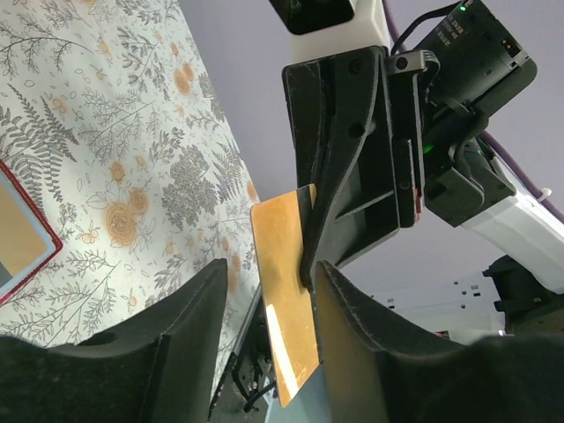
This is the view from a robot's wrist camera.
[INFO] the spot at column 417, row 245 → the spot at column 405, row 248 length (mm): 25
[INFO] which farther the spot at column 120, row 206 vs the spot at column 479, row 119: spot at column 120, row 206
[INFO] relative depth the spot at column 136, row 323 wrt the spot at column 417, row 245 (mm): -727
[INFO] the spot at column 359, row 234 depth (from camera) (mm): 207
